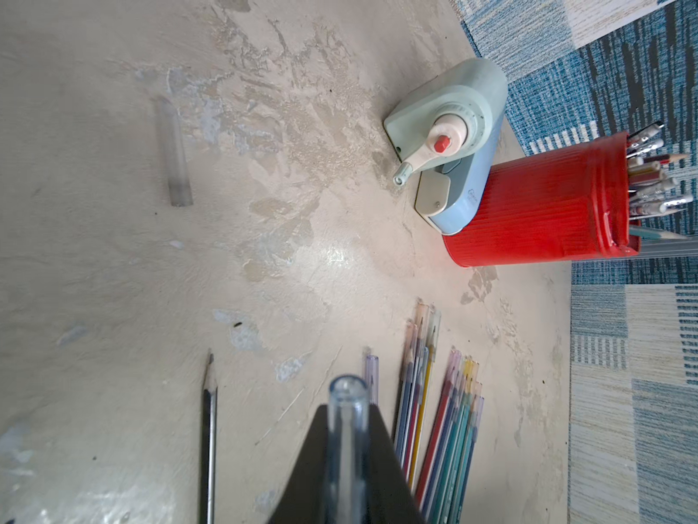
Tell me how far into the scene point <518, 471> sits, measured from the camera. (Unit: m) No need to be exact. 0.43 meters.
How far away from the viewer does point <350, 437> sit (m)? No need to be exact. 0.08 meters.
Please tell me the depth of point <509, 78> as seen from the camera. (Unit: m) No need to be exact. 0.48 meters.
Estimate, in the real 3D scene, the distance from point <350, 437> to point <528, 86>. (Unit: m) No need to be exact. 0.60 meters.
